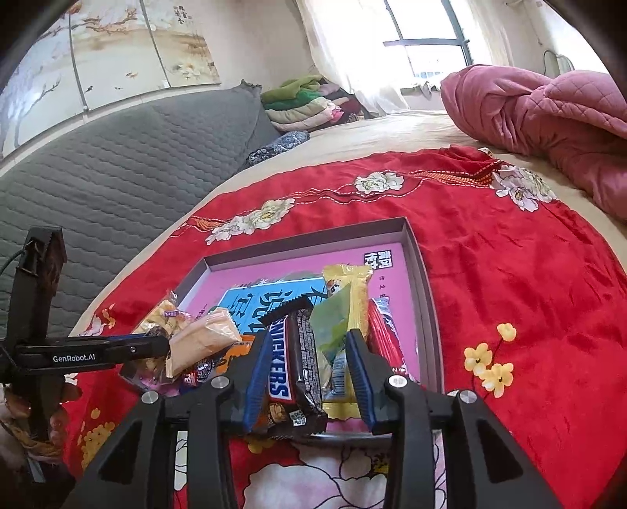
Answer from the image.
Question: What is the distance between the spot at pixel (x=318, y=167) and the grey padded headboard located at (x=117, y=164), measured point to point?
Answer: 71 cm

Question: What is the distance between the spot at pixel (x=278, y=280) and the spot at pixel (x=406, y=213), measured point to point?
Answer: 19 cm

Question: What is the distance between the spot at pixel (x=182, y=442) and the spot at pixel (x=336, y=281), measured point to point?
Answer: 19 cm

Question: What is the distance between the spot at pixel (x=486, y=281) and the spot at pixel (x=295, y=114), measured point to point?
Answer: 184 cm

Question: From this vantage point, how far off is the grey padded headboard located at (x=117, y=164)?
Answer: 57 cm

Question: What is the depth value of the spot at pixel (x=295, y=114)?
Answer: 153 cm

